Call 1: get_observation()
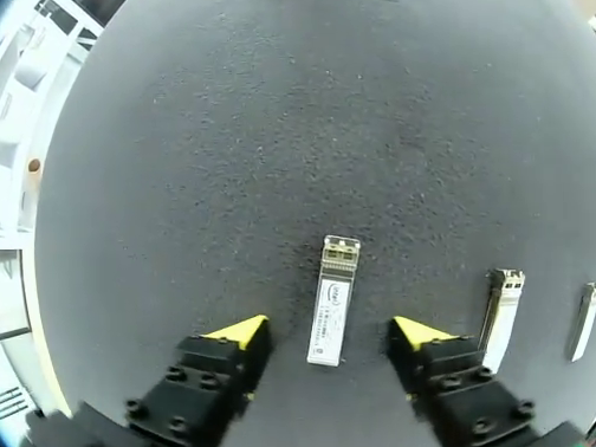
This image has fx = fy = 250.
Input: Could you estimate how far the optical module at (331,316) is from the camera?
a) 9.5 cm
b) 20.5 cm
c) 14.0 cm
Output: a) 9.5 cm
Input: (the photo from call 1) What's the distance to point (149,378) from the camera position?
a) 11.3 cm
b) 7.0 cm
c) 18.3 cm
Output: a) 11.3 cm
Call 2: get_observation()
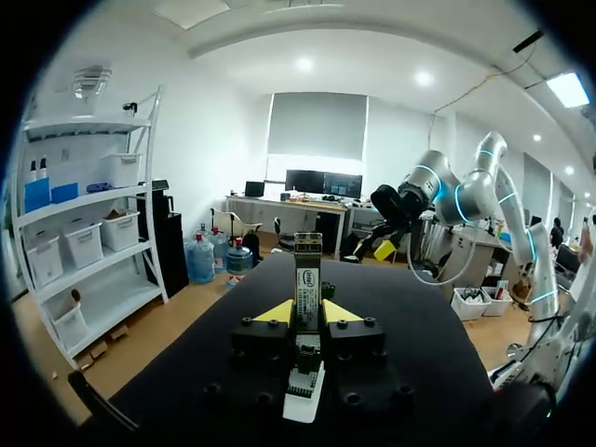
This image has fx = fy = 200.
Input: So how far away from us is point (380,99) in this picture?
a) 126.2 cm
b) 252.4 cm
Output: b) 252.4 cm
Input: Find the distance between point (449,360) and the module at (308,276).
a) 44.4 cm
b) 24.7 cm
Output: a) 44.4 cm
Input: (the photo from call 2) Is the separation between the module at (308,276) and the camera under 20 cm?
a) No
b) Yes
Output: b) Yes
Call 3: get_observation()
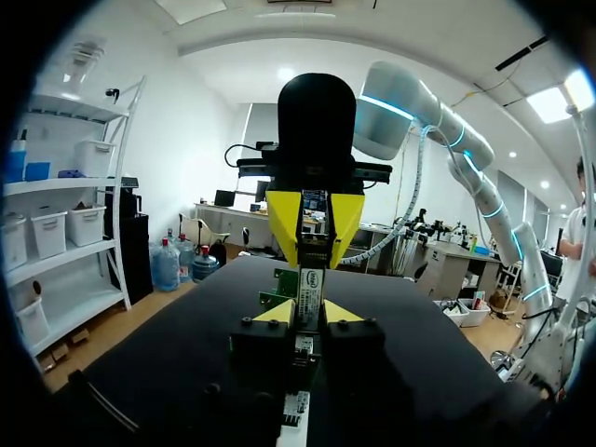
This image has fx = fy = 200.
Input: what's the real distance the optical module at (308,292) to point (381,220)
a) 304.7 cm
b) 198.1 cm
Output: a) 304.7 cm
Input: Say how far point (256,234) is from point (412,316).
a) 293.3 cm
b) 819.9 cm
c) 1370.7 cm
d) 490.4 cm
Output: a) 293.3 cm
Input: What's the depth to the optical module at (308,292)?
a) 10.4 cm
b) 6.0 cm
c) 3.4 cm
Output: a) 10.4 cm
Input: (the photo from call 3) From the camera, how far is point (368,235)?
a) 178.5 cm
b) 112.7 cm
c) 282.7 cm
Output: c) 282.7 cm
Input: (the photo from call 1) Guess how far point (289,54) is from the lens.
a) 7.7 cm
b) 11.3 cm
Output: b) 11.3 cm
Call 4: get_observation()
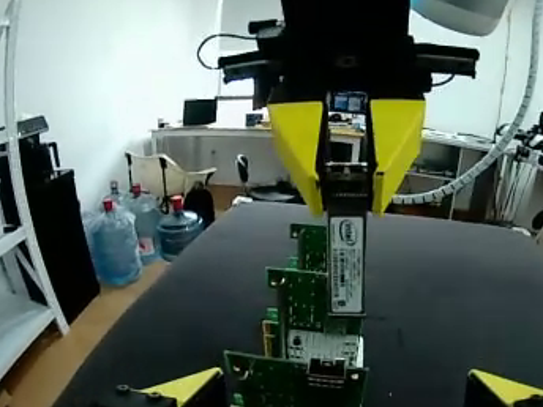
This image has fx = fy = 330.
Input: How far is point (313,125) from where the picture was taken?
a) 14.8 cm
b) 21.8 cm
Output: a) 14.8 cm
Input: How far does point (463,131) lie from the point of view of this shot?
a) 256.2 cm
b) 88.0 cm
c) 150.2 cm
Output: a) 256.2 cm
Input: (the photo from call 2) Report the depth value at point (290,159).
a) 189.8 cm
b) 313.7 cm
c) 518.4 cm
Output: b) 313.7 cm
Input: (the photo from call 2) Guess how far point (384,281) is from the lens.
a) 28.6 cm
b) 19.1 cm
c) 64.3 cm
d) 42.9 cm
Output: c) 64.3 cm
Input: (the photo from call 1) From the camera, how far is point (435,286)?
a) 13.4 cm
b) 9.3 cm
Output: b) 9.3 cm
